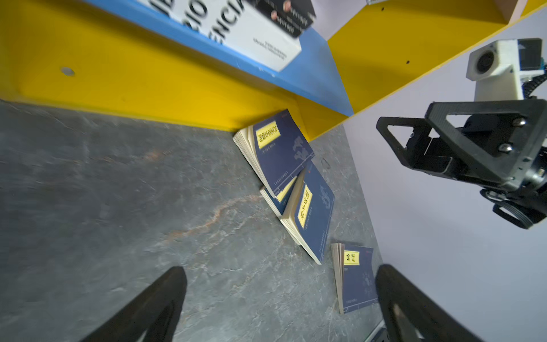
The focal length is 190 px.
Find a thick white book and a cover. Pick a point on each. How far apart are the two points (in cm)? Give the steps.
Thick white book: at (230, 22), depth ≈ 17.7 cm
Cover: at (282, 146), depth ≈ 40.7 cm
Offset in the image plane ≈ 9.9 cm
Depth offset = 40.7 − 17.7 = 23.0 cm
Distance = √(offset in the image plane² + depth offset²) = √(9.9² + 23.0²) = 25.0 cm
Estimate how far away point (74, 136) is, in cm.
20.1
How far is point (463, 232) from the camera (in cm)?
57.6
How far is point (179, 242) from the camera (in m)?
0.237
